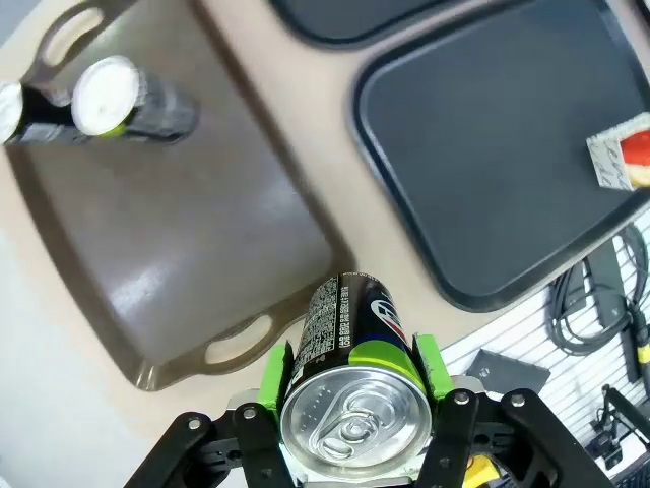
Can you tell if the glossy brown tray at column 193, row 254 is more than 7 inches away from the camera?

yes

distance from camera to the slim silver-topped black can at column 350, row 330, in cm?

It's 13.0 centimeters away.

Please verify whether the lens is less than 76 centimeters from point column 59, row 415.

yes

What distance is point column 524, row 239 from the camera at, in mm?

Roughly 324 millimeters from the viewpoint.

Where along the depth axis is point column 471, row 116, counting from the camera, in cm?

It's 30.0 centimeters away.

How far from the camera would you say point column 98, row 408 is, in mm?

Somewhere near 408 millimeters.

